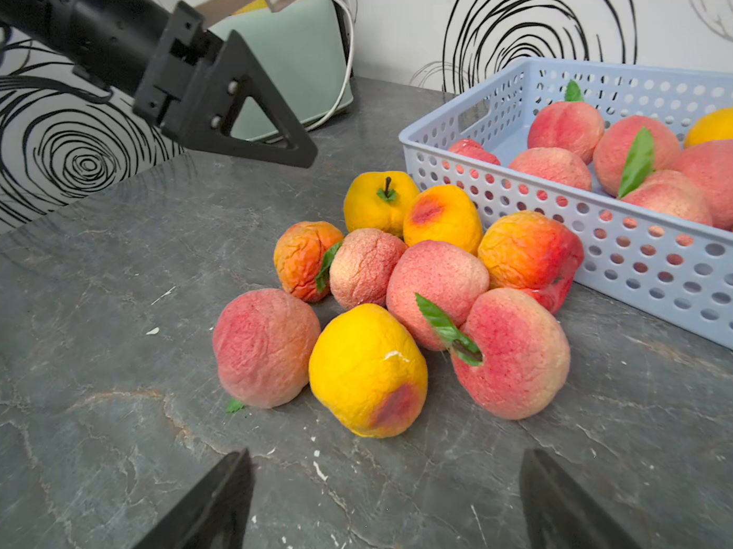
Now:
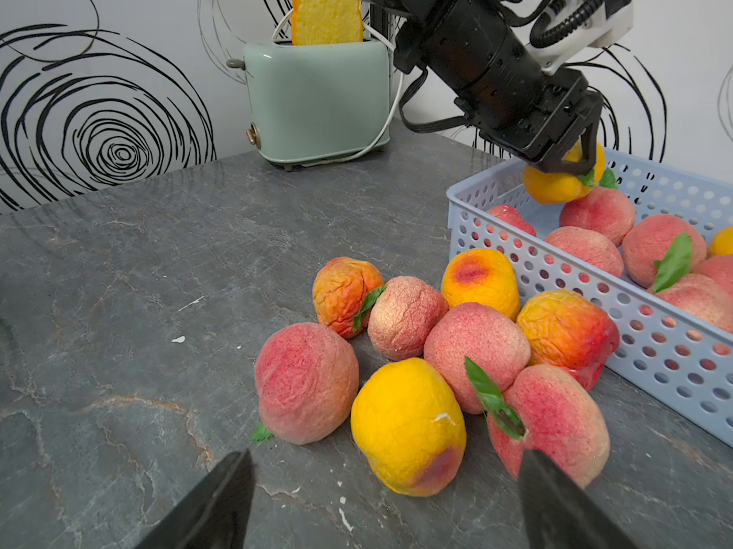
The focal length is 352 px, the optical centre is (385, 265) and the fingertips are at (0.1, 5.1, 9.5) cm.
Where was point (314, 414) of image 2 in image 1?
[271, 375]
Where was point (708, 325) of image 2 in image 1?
[670, 218]
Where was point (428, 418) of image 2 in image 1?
[377, 358]
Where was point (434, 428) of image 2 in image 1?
[384, 366]
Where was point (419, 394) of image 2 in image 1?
[365, 336]
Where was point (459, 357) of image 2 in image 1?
[412, 296]
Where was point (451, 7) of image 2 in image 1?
out of view
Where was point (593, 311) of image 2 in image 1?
[549, 227]
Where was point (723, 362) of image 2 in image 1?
[689, 253]
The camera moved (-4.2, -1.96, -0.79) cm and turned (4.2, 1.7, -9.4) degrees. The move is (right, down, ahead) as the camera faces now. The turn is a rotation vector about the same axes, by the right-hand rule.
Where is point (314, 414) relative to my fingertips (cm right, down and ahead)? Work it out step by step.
Same point in image 1: (271, 375)
Lens distortion: small
Corrected for the turn = (271, 375) rotated by (-4.2, -1.7, 9.4) degrees = (237, 383)
Shift in x = 237 - 314 = -77 px
Pixels from centre = 237 - 385 = -148 px
Depth = (focal length · move right - pixels from centre · move ahead) / shift = (352 · (-4.2) - (-148) · (-0.79)) / (-77) = (-1478.4 - 116.92) / (-77) = -1595.32 / (-77) = 20.7 cm
Right of the camera ≈ -4.2 cm
Down from the camera ≈ 8.2 cm
Offset = (right, down, depth) - fingertips = (-4.2, 8.2, 20.7) - (0.1, 5.1, 9.5) = (-4.3, 3.1, 11.2) cm
Between the fingers? no
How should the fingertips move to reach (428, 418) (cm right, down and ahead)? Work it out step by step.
Same point in image 1: (377, 358)
Lens distortion: small
Corrected for the turn = (377, 358) rotated by (-4.2, -1.7, 9.4) degrees = (349, 383)
Shift in x = 349 - 428 = -79 px
Pixels from centre = 349 - 385 = -36 px
Depth = (focal length · move right - pixels from centre · move ahead) / shift = (352 · (-4.2) - (-36) · (-0.79)) / (-79) = (-1478.4 - 28.44) / (-79) = -1506.84 / (-79) = 19.1 cm
Right of the camera ≈ 2.3 cm
Down from the camera ≈ 7.7 cm
Offset = (right, down, depth) - fingertips = (2.3, 7.7, 19.1) - (0.1, 5.1, 9.5) = (2.2, 2.6, 9.6) cm
Between the fingers? no
